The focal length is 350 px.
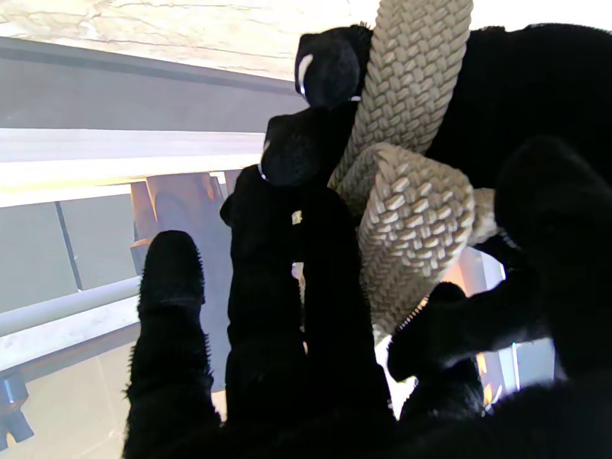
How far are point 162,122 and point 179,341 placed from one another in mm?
369

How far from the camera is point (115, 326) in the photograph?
351 mm

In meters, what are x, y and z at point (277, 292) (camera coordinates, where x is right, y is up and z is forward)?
(-0.008, -0.018, 0.101)

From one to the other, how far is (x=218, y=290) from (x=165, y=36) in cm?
27.8

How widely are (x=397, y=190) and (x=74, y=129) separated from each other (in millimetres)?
376

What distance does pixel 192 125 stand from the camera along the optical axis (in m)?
0.440

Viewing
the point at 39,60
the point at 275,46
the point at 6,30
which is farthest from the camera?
the point at 275,46

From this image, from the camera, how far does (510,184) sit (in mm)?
75

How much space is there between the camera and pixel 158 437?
0.087m

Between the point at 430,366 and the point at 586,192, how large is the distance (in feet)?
0.214

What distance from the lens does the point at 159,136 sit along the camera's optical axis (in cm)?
40.9

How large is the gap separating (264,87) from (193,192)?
21.1 cm

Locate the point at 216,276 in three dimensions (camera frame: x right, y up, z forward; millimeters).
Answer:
(-106, -56, 426)

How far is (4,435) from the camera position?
11.40 inches

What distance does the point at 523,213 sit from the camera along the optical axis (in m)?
0.070

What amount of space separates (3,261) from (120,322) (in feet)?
0.354

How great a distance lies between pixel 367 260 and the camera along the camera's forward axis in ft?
0.337

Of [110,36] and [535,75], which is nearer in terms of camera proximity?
[535,75]

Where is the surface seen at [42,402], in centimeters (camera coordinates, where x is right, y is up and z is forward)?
(-22.2, -14.6, 30.8)

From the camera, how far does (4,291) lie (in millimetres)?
304

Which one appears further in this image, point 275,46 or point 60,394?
point 275,46

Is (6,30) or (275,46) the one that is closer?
(6,30)

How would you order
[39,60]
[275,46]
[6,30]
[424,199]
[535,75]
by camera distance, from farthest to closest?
[275,46] > [39,60] > [6,30] > [535,75] > [424,199]
